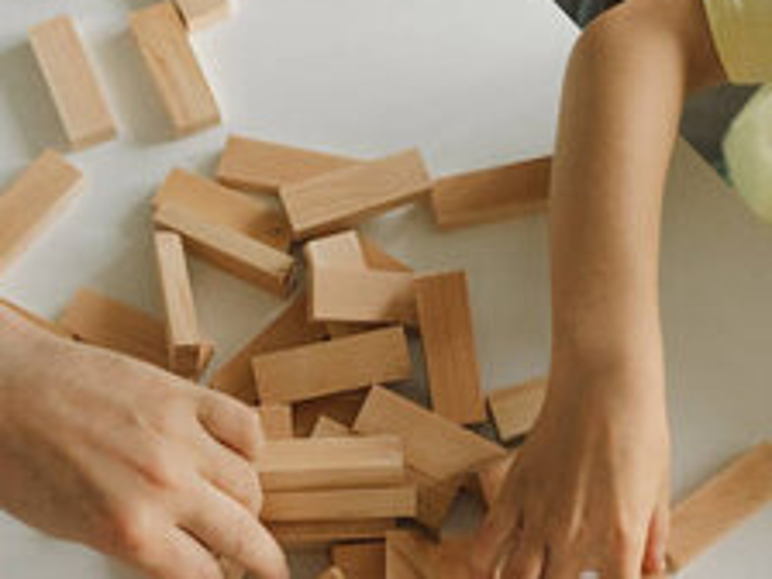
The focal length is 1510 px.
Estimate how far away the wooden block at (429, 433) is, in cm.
97.8
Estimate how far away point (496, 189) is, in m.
1.041
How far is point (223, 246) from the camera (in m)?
1.023
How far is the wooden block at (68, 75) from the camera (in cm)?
107.0
